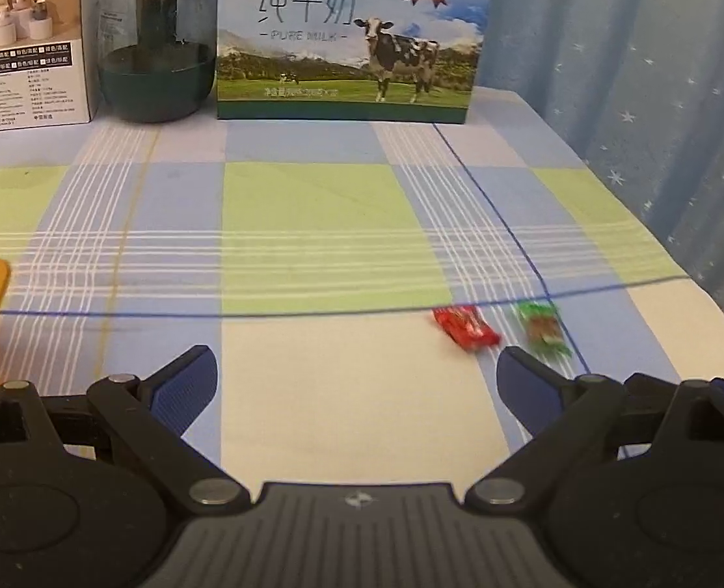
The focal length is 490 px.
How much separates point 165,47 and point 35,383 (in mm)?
340

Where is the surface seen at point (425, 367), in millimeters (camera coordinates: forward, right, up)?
(276, 36, -43)

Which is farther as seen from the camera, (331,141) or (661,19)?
(661,19)

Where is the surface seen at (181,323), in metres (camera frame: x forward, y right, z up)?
(0.275, -0.106, -0.019)

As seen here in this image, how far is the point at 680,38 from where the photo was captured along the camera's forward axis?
55.2 centimetres

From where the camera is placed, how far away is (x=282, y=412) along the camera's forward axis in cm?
24.4

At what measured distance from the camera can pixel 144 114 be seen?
42.4 centimetres

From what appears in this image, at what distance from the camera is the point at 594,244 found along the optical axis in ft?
1.25

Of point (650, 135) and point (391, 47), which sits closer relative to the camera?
point (391, 47)

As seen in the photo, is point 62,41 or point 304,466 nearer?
point 304,466

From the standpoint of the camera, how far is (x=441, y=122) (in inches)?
20.00

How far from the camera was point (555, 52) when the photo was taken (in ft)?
2.02

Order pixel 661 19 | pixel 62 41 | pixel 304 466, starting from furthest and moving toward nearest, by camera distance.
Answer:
pixel 661 19 > pixel 62 41 > pixel 304 466

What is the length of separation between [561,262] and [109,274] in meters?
0.33

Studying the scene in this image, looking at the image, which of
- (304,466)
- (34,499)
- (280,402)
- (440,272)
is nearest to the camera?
(34,499)

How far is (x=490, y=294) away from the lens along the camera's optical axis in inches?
12.73

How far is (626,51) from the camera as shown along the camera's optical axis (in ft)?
1.95

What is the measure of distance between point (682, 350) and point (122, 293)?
0.39m

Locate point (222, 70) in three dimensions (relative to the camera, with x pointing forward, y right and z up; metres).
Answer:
(0.424, -0.137, 0.215)

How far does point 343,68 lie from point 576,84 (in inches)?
16.20

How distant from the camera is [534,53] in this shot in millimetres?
627

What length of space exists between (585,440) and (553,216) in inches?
14.41

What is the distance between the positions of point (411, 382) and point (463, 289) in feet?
0.28
